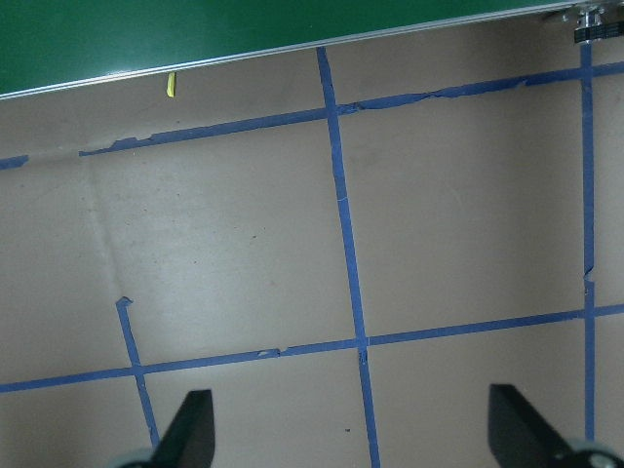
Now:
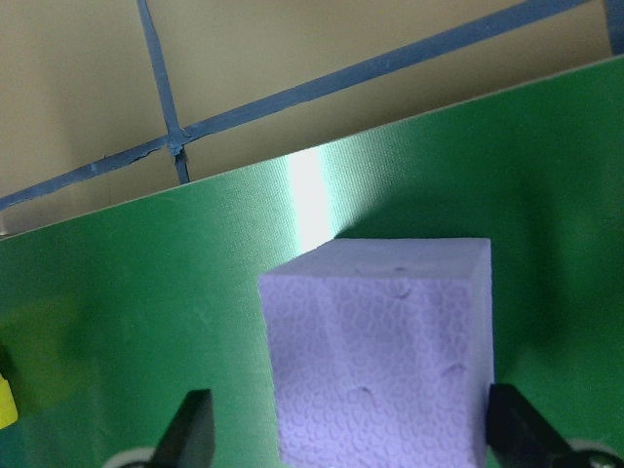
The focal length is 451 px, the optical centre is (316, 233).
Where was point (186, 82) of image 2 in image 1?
out of view
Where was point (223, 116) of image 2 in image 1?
out of view
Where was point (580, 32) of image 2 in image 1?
out of view
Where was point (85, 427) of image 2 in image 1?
out of view
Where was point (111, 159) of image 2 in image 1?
out of view
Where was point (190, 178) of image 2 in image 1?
out of view
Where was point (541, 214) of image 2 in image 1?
out of view
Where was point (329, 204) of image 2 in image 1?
out of view
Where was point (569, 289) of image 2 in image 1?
out of view
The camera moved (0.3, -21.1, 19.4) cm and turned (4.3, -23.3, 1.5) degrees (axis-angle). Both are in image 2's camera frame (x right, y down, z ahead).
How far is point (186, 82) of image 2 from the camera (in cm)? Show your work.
In image 1: out of view, so can't triangulate
Depth by eye ≈ 28.1 cm
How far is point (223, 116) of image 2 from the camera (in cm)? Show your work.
In image 1: out of view, so can't triangulate
Depth by eye ≈ 27.3 cm
